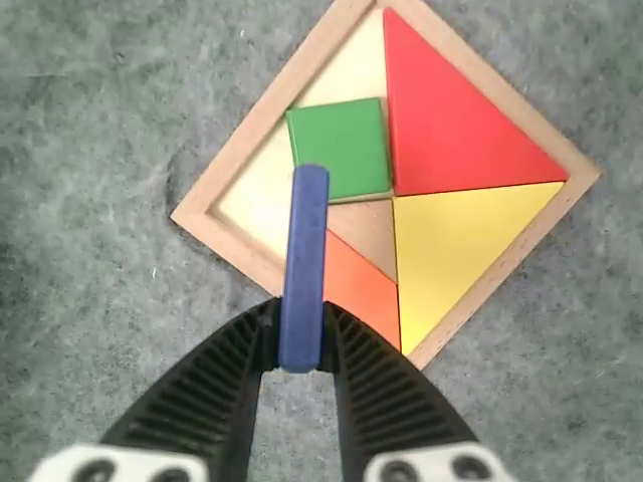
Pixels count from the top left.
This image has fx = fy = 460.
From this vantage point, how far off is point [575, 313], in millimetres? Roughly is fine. 200 mm
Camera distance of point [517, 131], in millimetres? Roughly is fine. 175 mm
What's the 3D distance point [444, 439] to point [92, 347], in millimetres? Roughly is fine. 165 mm
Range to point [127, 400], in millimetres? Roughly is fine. 201 mm
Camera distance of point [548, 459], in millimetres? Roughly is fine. 213 mm
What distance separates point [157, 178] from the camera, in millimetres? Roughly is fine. 183 mm
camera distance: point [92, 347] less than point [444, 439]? no
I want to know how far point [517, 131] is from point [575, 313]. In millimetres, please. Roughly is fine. 86 mm
